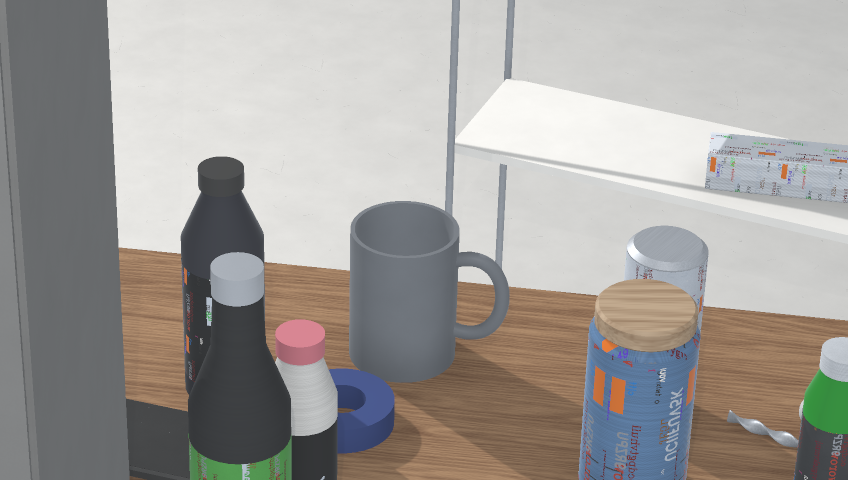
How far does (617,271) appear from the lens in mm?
2974

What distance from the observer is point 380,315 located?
65.83 inches

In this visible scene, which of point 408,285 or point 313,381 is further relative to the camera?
point 408,285

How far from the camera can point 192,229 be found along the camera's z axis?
5.283 ft

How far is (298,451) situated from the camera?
1.50m

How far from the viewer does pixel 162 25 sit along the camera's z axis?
3.49 m

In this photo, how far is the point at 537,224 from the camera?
3.06 metres

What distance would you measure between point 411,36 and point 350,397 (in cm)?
186.1

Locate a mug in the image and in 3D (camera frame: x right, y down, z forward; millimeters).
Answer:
(411, 291), at (-8, 34, 1658)

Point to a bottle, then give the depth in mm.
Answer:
(239,385), 1407 mm

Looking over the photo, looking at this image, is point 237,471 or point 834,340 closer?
point 237,471

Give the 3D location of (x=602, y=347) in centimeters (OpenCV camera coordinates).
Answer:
(11.0, 6.6, 152.5)

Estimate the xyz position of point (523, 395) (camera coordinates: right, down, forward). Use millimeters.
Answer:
(68, 106, 1688)

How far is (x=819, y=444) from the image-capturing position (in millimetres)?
1549

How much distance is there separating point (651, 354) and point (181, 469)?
0.32m

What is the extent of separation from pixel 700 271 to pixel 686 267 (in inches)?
0.54

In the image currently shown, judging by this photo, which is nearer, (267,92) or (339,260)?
(339,260)

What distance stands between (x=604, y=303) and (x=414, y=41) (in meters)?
1.97

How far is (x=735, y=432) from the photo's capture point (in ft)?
5.44
